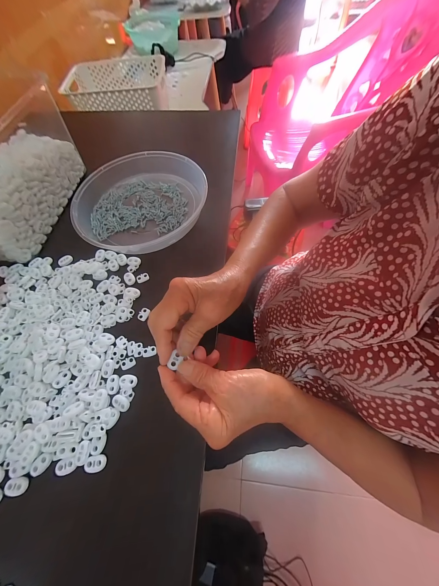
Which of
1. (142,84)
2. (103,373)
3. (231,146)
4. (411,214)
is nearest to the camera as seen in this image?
(411,214)

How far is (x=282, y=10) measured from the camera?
1078 mm

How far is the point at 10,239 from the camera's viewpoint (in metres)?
0.310

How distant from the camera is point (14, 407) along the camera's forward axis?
0.812ft

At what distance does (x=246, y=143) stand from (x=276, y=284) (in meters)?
1.597

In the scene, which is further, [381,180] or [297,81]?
[297,81]

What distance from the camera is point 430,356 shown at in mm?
152

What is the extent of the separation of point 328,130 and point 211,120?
466 mm

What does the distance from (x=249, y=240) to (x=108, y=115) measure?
610 millimetres

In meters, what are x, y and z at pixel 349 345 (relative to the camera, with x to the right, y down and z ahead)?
(0.136, 0.055, 0.213)

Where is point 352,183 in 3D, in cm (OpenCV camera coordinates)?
(13.7, -11.3, 21.0)

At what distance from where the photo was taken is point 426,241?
153mm

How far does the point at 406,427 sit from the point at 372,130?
0.269m

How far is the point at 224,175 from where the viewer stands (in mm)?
441

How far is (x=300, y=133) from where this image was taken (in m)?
1.092

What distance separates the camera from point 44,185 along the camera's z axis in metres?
0.354

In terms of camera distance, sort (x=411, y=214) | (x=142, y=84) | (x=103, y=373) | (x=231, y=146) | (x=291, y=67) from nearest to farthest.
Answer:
(x=411, y=214)
(x=103, y=373)
(x=231, y=146)
(x=142, y=84)
(x=291, y=67)

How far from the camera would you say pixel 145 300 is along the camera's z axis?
310 millimetres

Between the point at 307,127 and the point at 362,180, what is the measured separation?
127.9 cm

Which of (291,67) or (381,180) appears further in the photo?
(291,67)

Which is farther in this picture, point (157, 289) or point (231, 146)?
point (231, 146)

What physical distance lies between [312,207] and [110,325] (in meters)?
0.335

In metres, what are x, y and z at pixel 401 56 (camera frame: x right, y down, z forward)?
(0.709, -0.918, 0.788)
